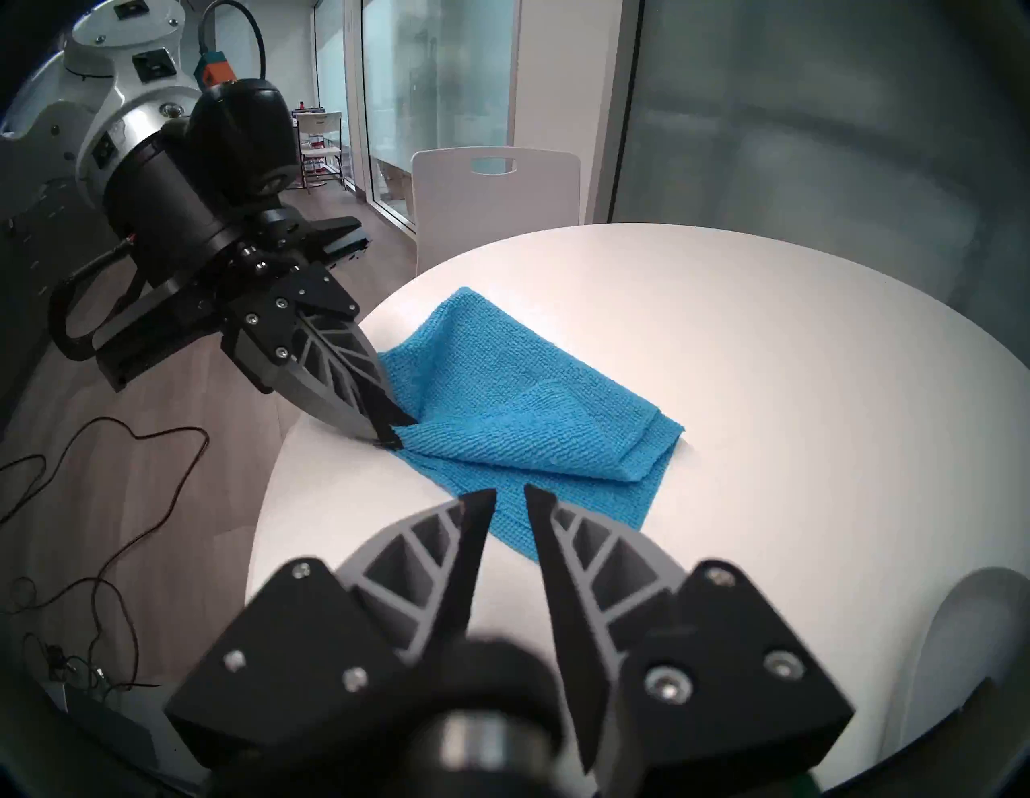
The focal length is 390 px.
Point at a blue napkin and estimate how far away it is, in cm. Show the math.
Pixel: (509, 411)
Edges: (386, 351), (645, 516)
Span in pixels = sqrt((645 - 386)^2 + (516 - 351)^2) = 307 px
Physical span: about 15.4 cm
Distance from the camera = focal length * physical span / span in pixels = 390 * 15.4 / 307 = 19.6 cm
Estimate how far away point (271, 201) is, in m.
0.150
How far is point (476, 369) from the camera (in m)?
0.221
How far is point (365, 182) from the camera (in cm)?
363.4
